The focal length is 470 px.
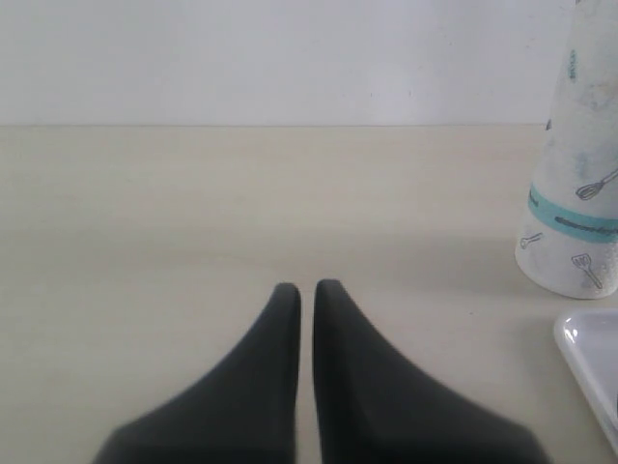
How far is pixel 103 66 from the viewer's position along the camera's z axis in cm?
63.5

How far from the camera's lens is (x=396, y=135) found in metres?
0.646

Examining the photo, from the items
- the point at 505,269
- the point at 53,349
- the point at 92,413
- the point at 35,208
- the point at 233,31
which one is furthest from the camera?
the point at 233,31

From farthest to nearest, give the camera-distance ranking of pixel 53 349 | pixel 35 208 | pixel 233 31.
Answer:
pixel 233 31, pixel 35 208, pixel 53 349

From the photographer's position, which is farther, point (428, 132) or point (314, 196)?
point (428, 132)

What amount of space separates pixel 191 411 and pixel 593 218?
351 mm

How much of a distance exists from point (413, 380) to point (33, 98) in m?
0.730

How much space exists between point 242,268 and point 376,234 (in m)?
0.132

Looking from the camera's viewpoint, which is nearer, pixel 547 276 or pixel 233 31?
pixel 547 276

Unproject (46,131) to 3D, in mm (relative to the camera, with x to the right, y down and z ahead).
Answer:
(-365, -110, 673)

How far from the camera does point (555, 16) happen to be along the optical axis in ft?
1.940

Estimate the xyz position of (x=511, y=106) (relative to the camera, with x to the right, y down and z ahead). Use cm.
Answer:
(27.9, -14.2, 65.6)

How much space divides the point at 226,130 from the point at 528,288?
0.442 meters

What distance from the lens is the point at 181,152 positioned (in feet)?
2.013

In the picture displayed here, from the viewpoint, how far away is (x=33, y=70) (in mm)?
642

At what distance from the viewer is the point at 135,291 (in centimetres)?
39.6

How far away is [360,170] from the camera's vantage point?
566mm

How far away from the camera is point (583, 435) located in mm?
285

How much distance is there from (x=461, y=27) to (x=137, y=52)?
16.34 inches

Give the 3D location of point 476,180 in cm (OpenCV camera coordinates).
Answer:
(19.2, -3.4, 54.2)

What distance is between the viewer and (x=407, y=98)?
2.137 ft

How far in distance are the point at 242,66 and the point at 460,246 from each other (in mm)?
371

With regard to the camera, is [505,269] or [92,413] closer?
[92,413]
